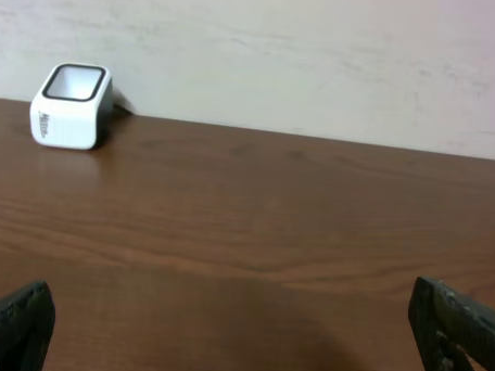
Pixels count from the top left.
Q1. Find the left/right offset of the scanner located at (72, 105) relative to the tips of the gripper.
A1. 20.1 cm to the left

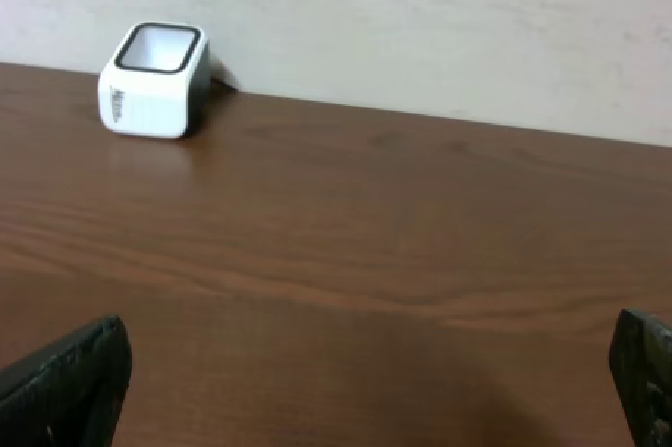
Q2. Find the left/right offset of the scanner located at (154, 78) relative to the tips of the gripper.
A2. 20.1 cm to the left

